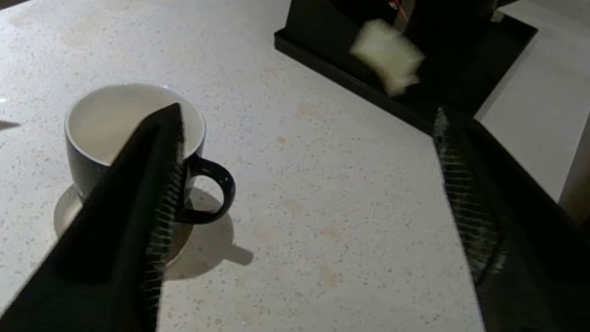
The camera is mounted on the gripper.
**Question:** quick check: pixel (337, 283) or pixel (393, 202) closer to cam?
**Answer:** pixel (337, 283)

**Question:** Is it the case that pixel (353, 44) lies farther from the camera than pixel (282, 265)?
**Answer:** yes

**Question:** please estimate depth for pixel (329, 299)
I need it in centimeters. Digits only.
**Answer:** 40.1

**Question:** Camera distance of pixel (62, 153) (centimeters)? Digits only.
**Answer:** 44.3

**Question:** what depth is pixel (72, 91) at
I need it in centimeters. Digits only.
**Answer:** 49.9

